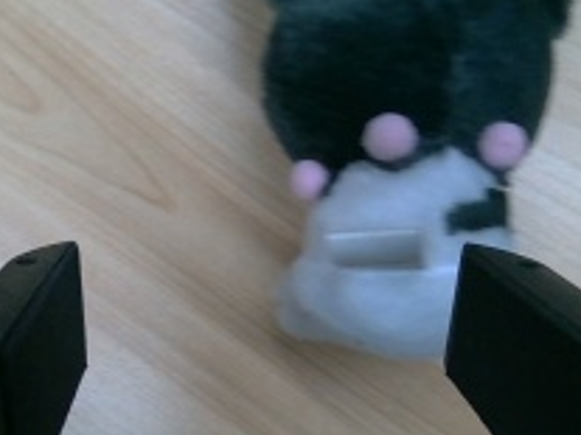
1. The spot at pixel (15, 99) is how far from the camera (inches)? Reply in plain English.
The spot at pixel (15, 99) sits 6.9in from the camera.
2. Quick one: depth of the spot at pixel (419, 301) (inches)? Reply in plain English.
The spot at pixel (419, 301) appears at a camera distance of 5.2in.
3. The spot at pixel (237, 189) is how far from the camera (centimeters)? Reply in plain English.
The spot at pixel (237, 189) sits 18.1cm from the camera.
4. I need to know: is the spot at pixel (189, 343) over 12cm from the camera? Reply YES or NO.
YES
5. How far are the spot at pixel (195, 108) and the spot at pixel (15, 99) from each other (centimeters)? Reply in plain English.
The actual distance between the spot at pixel (195, 108) and the spot at pixel (15, 99) is close to 5.4cm.
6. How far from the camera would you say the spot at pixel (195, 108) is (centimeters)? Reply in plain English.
Looking through the camera, the spot at pixel (195, 108) is about 18.2cm away.
